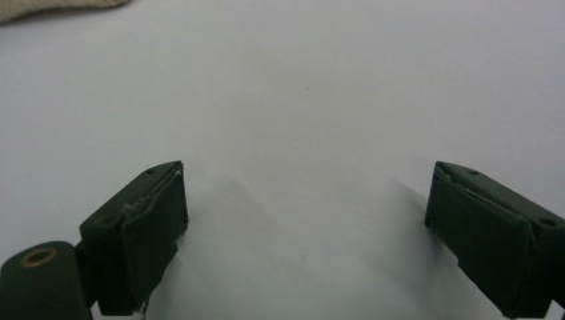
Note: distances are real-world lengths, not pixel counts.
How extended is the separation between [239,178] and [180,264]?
3.7 centimetres

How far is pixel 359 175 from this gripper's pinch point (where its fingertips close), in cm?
2.2

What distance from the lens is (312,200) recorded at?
0.111 metres

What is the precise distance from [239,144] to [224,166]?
11mm

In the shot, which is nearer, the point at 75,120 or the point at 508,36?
the point at 75,120

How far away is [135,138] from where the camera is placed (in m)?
0.122

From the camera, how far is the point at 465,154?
0.122 meters

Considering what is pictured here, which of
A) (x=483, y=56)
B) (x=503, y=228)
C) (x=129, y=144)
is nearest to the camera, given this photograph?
(x=503, y=228)

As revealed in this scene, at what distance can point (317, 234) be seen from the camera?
105mm

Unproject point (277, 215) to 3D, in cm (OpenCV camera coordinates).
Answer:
(-0.2, 2.1, 10.8)

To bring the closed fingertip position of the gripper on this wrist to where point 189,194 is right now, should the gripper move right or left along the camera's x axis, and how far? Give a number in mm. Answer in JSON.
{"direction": "left", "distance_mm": 44}

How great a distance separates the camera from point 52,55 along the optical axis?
0.144 meters

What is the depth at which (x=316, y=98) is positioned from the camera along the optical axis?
13.5cm

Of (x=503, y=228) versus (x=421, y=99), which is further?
(x=421, y=99)

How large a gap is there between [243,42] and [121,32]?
0.213 feet

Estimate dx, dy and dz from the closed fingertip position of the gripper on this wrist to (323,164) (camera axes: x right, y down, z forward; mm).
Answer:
(8, -5, 6)

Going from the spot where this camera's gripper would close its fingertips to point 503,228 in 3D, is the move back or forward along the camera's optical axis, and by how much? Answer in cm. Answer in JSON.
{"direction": "back", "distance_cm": 5.1}

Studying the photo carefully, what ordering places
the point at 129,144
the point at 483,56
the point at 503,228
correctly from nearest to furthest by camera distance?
the point at 503,228, the point at 129,144, the point at 483,56

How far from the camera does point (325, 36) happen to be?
156 millimetres

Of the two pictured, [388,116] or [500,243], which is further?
[388,116]

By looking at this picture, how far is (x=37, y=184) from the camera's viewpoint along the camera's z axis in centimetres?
11.1

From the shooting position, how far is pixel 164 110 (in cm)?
13.0

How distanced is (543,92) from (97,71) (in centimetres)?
21.6

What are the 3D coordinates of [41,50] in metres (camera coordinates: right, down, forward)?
(-0.121, -0.055, 0.145)

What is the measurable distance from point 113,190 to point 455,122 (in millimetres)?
147

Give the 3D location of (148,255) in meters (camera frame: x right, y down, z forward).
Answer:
(-0.031, 0.022, 0.066)

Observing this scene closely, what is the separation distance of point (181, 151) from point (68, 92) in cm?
6.5
